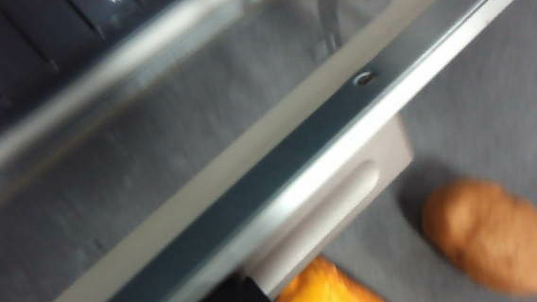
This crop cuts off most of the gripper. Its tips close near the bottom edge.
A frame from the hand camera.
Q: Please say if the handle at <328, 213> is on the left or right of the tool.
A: Right
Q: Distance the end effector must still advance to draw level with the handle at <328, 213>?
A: ~0.021 m
